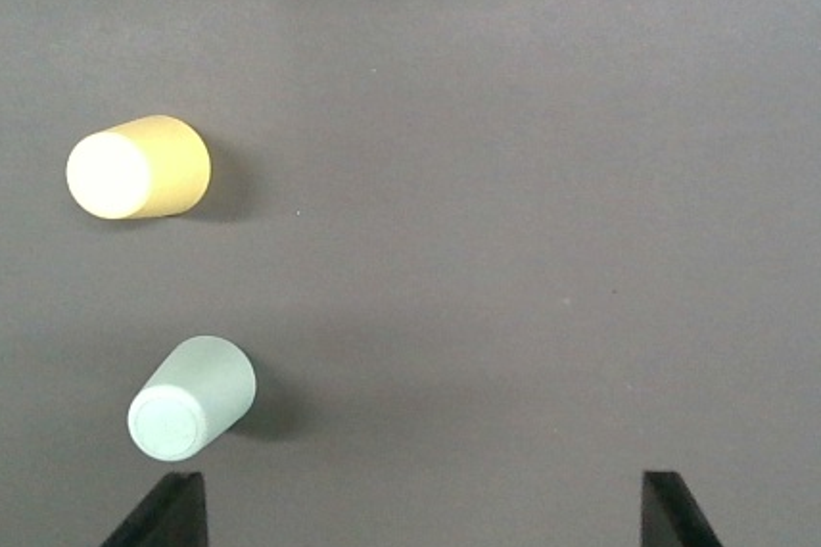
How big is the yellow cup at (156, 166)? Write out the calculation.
Actual size ≈ 10.1 cm
Edge pixels: (68, 184), (207, 156)
Size in pixels = sqrt((207 - 68)^2 + (184 - 156)^2) = 142 px
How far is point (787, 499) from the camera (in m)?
0.603
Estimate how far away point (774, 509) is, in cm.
60.5
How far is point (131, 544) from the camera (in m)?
0.122
